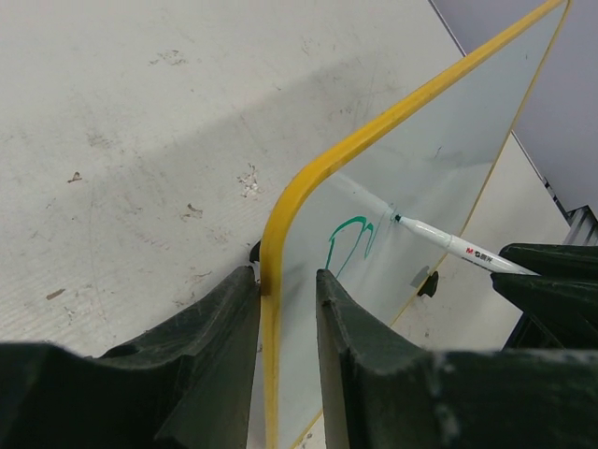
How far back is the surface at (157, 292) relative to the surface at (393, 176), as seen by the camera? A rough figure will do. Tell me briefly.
The depth of the surface at (157, 292) exceeds that of the surface at (393, 176) by 134 millimeters.
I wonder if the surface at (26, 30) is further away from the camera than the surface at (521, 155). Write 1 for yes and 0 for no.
0
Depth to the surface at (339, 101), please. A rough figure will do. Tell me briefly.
The surface at (339, 101) sits 504 millimeters from the camera.
